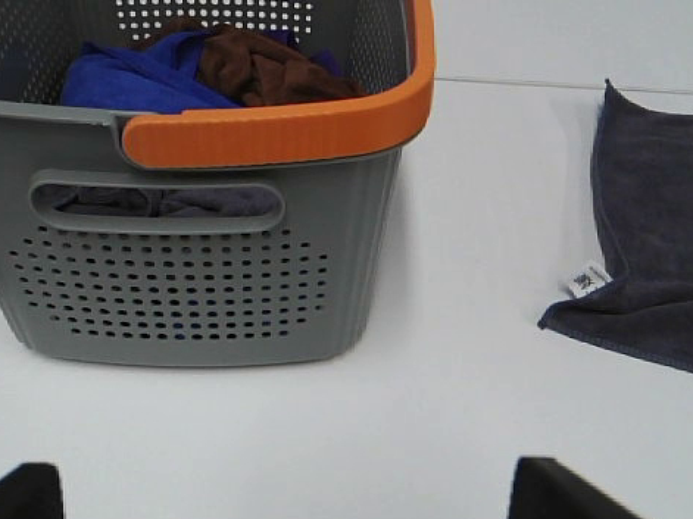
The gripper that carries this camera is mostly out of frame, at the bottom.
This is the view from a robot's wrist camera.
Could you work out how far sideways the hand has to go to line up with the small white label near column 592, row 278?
8.5 in right
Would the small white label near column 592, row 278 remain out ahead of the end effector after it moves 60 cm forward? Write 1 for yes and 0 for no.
0
